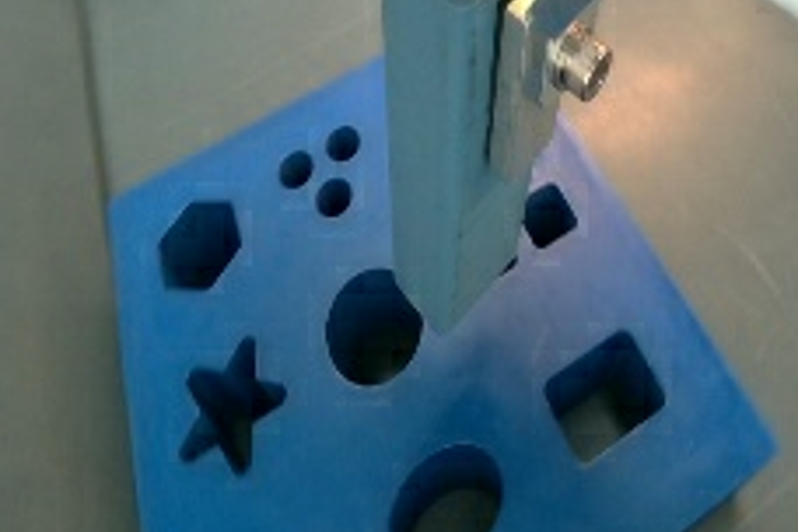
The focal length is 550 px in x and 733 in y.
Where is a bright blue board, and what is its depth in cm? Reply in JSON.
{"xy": [229, 278], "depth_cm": 26.0}
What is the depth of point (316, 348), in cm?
24.0
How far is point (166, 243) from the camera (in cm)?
27.6
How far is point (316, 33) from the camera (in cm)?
40.8
